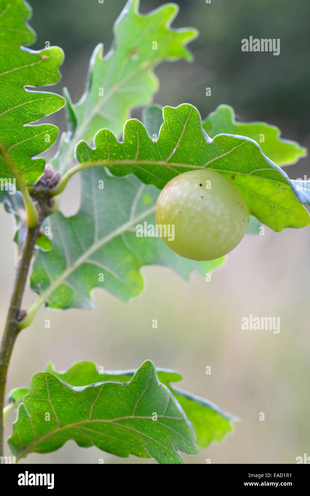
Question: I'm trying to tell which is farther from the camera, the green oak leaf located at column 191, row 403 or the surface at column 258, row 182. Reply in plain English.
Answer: the green oak leaf located at column 191, row 403

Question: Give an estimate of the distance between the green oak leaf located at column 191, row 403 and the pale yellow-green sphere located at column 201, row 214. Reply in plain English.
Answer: That's roughly 7.4 centimeters.

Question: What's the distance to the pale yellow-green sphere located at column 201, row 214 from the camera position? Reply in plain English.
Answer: The camera is 14.7 centimeters from the pale yellow-green sphere located at column 201, row 214.

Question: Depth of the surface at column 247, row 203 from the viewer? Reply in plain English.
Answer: Approximately 15.5 centimeters.

